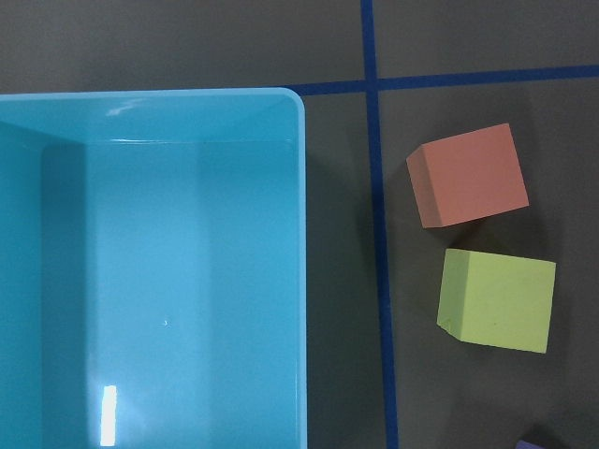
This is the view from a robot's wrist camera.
Find the depth of the spot at (x=161, y=292).
Answer:
Maybe 36.6 cm.
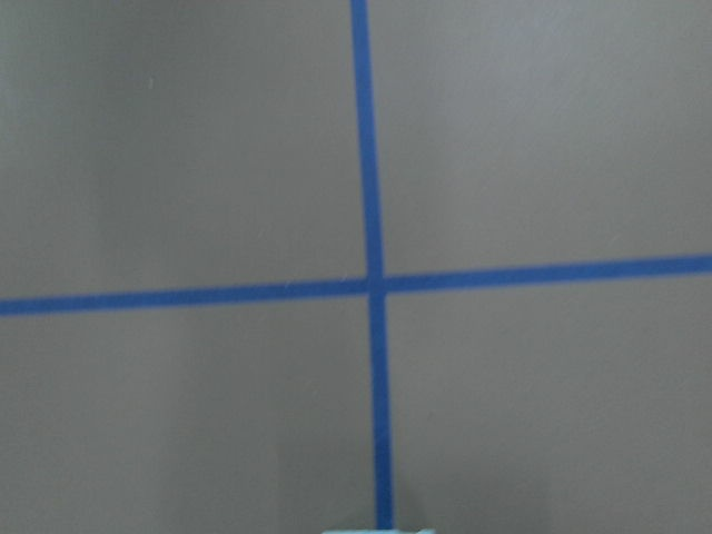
Find the depth of the spot at (x=527, y=309).
Answer:
Maybe 31.4 cm.
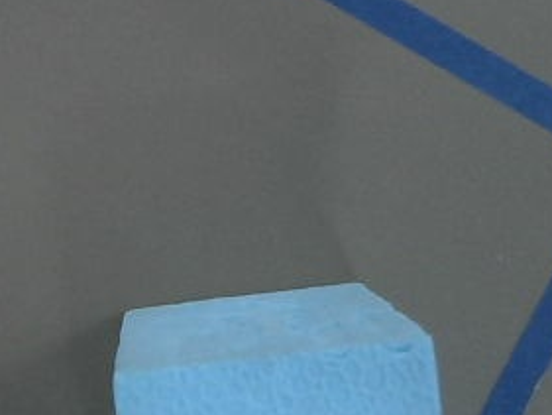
Find the depth of the spot at (x=256, y=4).
Answer:
Maybe 22.0 cm.
